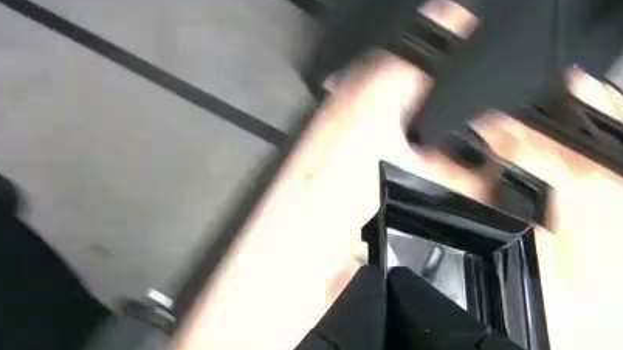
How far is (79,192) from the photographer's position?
4.108 ft

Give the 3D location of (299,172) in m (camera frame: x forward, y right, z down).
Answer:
(0.399, -0.008, -0.001)

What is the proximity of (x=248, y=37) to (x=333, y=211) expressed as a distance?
1.573 meters

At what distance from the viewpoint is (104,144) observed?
1.364 meters

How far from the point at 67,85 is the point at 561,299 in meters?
1.425

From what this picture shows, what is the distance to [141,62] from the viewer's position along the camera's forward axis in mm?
1611

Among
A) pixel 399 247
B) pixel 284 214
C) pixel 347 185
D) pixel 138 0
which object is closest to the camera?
pixel 399 247

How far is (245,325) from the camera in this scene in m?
0.305

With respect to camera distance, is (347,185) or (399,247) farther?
(347,185)

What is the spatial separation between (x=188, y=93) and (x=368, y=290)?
5.110 feet

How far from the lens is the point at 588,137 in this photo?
523 millimetres

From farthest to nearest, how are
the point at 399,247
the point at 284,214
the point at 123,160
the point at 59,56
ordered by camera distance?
the point at 59,56 > the point at 123,160 > the point at 284,214 > the point at 399,247

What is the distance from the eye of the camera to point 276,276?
1.090ft

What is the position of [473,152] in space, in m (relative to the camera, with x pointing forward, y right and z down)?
(0.462, 0.150, -0.021)

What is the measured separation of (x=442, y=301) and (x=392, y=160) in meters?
0.356

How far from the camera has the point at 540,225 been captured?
438 millimetres

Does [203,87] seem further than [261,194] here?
Yes

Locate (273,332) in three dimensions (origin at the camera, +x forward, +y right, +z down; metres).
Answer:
(0.306, -0.023, 0.096)

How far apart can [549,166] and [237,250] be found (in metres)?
0.335

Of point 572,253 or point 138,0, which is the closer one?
point 572,253

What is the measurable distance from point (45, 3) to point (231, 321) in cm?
168.0

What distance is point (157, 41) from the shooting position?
5.568 feet

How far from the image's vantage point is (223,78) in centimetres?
166.9
